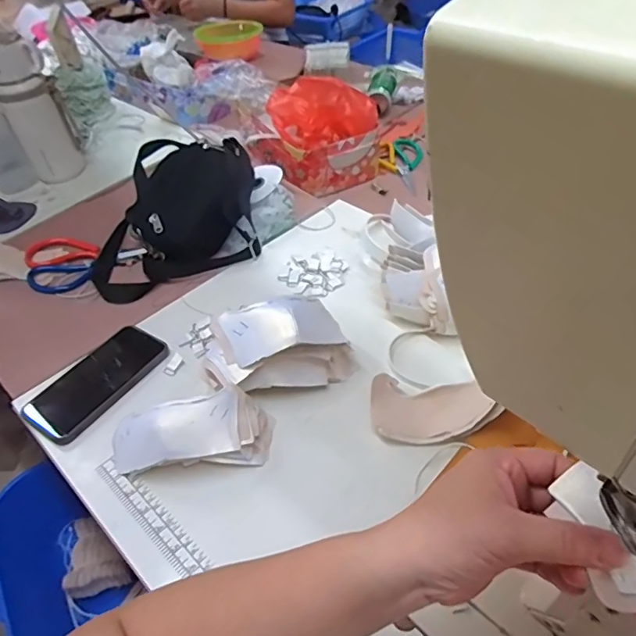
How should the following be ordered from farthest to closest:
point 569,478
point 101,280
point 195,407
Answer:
point 101,280 > point 195,407 > point 569,478

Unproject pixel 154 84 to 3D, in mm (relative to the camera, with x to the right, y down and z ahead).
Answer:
(-362, -516, 1184)

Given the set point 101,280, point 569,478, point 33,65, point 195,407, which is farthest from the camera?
point 33,65

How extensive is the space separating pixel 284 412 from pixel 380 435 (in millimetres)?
104

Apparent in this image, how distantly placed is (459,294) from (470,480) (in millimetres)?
161

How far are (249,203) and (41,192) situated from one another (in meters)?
0.359

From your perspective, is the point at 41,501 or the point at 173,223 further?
the point at 41,501

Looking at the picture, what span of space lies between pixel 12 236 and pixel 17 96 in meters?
0.217

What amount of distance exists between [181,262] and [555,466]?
0.616 meters

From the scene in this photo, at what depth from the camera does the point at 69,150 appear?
91.1cm

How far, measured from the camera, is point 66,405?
57.8cm

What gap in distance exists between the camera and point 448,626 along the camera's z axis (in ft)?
1.325

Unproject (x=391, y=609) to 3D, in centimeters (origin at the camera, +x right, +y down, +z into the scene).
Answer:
(4.0, 15.9, 29.1)

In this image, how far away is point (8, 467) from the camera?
4.498 ft

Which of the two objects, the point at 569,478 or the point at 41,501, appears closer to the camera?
the point at 569,478

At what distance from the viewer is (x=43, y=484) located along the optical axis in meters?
1.183

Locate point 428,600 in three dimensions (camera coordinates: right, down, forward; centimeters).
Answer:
(5.9, 15.0, 28.4)

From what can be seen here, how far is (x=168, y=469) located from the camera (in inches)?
20.13

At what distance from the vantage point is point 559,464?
11.70 inches

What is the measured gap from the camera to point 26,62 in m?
0.846

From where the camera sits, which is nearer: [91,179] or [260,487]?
[260,487]

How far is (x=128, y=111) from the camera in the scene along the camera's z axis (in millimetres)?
1121

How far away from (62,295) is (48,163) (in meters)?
0.267
